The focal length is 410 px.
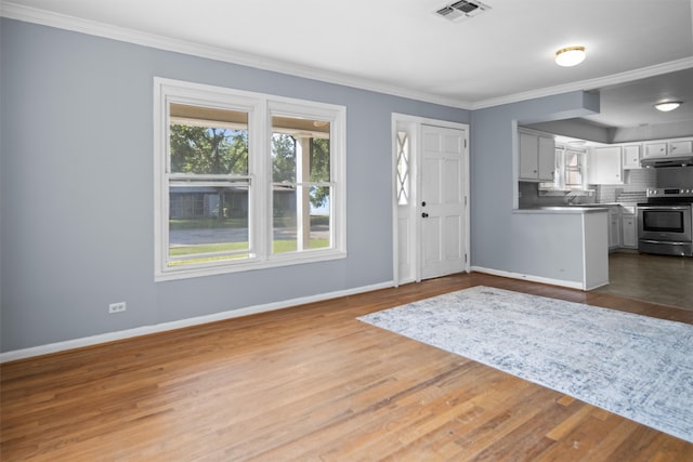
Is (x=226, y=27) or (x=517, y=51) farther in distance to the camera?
(x=517, y=51)

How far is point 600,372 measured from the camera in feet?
8.96

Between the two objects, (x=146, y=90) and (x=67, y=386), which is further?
(x=146, y=90)

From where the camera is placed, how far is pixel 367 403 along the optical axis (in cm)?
238

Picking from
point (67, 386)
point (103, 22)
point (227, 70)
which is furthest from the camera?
point (227, 70)

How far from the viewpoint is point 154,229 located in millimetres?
3631

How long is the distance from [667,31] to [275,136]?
373cm

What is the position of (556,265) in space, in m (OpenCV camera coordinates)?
(2.80, 0.46, 5.50)

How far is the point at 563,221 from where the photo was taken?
212 inches

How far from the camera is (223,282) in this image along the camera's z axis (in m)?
4.04

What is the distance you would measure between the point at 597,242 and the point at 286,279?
4059mm

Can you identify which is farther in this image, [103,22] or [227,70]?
[227,70]

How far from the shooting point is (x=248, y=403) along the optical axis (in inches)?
94.3

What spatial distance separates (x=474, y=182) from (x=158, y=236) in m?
4.72

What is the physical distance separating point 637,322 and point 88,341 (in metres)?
4.79

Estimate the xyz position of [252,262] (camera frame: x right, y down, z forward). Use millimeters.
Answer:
(-958, 321, 4211)

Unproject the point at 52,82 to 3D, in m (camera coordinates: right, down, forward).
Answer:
(-2.26, -1.14, 3.17)

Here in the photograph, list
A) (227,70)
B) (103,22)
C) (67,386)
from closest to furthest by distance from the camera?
(67,386) < (103,22) < (227,70)

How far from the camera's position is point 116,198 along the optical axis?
136 inches

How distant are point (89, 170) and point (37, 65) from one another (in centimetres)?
83

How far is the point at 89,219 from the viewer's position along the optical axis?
3336mm

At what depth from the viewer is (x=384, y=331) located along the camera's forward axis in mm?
3650

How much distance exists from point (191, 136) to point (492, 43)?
2.97m
